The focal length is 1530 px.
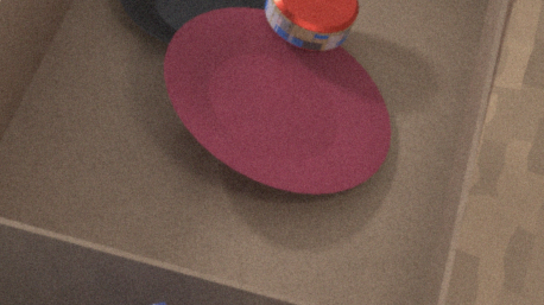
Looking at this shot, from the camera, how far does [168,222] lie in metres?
1.309

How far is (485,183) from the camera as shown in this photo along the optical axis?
89.62 inches

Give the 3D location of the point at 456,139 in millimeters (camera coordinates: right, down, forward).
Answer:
(172, -12, 1420)

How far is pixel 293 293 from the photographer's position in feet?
4.182

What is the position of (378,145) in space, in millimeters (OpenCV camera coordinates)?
(97, -7, 1391)

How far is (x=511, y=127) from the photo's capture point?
93.02 inches

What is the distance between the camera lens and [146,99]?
55.23 inches

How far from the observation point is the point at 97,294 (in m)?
1.106

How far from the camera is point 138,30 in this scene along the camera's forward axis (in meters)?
1.462

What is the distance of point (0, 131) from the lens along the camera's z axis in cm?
133.5

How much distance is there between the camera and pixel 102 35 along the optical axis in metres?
1.451

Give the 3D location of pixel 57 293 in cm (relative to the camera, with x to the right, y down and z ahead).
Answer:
(-15.6, 10.3, 111.7)
